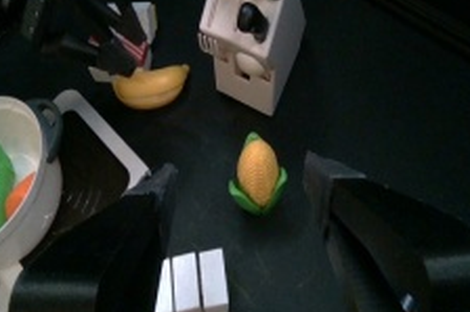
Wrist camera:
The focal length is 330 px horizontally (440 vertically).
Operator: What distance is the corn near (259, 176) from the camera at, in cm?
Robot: 29.6
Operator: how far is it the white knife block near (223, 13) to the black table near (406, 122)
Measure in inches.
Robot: 9.0
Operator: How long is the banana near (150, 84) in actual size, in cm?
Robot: 8.3
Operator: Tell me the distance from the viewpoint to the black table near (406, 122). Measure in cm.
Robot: 37.3
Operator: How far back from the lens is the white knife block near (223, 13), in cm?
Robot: 30.9
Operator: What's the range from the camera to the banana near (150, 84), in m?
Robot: 0.389
